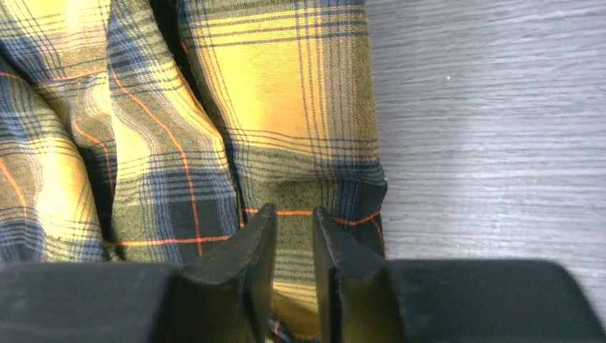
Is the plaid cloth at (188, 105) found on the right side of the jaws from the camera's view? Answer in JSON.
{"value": false}

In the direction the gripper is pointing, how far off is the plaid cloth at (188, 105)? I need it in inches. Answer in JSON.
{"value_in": 0.8}

